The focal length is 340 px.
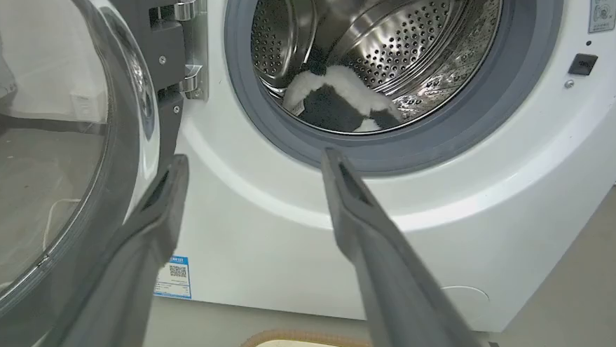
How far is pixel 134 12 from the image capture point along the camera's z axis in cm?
24.4

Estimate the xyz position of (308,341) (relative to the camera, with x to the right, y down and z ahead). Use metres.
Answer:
(-0.004, 0.208, 0.455)

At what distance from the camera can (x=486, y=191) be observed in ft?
1.575

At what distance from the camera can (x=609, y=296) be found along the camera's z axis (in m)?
0.796

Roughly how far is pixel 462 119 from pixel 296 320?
420 millimetres

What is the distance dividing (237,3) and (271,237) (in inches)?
12.46

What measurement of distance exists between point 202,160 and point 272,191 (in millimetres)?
108

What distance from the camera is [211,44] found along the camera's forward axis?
13.93 inches

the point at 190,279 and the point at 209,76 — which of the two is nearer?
the point at 209,76

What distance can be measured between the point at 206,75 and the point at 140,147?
0.187m

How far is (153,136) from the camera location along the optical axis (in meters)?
0.209

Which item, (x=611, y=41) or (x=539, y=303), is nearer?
(x=611, y=41)

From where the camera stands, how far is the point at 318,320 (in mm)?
629

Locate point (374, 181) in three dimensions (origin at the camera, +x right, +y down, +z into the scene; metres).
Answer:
(0.083, 0.010, 0.473)

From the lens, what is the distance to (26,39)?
6.32 inches

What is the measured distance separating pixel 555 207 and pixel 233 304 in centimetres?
50.1

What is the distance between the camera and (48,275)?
0.832ft

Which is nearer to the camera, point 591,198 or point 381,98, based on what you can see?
point 591,198

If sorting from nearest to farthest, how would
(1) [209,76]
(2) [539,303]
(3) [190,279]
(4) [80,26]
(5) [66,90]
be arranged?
(4) [80,26]
(5) [66,90]
(1) [209,76]
(3) [190,279]
(2) [539,303]

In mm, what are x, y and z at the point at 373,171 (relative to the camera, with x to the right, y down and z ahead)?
(80, -4, 464)

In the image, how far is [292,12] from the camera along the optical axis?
67.3 cm

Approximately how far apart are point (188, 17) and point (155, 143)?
0.163 meters

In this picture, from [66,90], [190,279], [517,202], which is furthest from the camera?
[190,279]
